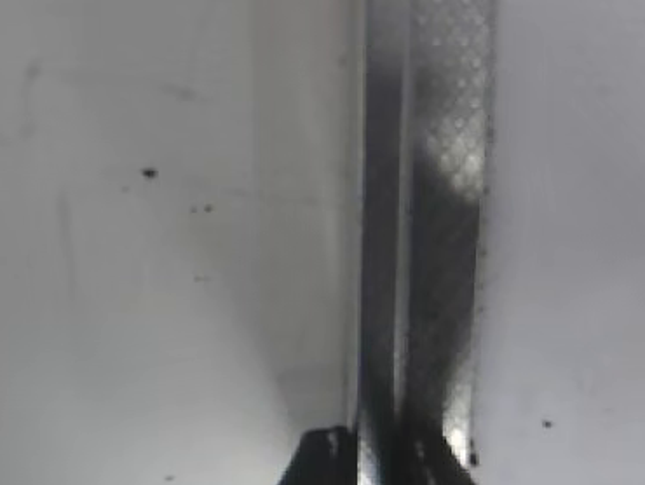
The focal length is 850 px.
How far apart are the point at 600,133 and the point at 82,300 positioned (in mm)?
69

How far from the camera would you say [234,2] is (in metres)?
0.101

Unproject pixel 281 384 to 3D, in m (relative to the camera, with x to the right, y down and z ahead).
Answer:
(-0.006, 0.020, 0.118)

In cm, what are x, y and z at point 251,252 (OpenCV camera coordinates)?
(-0.9, 0.1, 11.2)

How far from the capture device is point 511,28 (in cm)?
10.2

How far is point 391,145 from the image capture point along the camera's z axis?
10.6 centimetres

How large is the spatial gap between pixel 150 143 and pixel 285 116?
0.055 feet

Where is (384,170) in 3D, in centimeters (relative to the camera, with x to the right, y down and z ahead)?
(0.8, -0.9, 10.7)

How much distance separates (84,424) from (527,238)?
6.5 cm

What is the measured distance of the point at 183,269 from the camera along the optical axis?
11.2 cm

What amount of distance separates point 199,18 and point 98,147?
0.066 feet

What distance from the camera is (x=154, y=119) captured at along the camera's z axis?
106 mm

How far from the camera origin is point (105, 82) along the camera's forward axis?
104mm

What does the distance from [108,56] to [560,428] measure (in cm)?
7.8

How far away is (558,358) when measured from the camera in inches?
4.58

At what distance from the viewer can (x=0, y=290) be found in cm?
11.2

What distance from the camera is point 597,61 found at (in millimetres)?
103

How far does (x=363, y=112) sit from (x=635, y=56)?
0.033 metres
